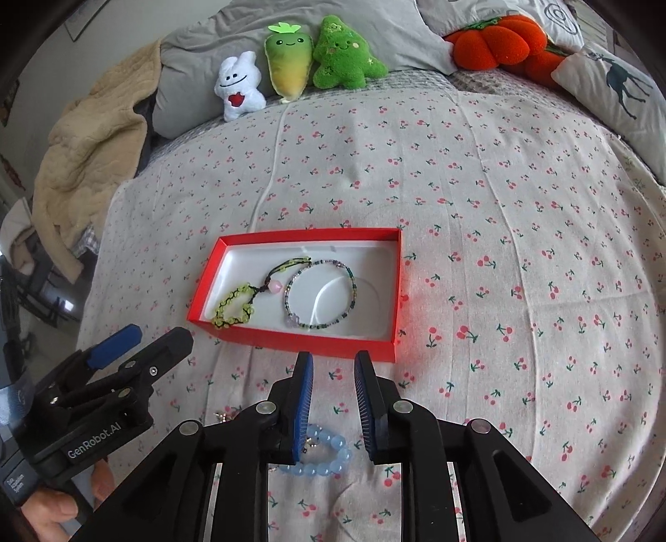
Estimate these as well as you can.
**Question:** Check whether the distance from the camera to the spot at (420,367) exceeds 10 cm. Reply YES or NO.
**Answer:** YES

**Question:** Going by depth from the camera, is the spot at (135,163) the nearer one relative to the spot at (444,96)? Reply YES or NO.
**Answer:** NO

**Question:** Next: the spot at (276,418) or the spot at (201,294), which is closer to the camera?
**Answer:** The spot at (276,418)

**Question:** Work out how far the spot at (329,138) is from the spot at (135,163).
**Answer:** About 67.0 cm

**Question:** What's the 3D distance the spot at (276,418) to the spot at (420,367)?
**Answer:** About 14.2 cm

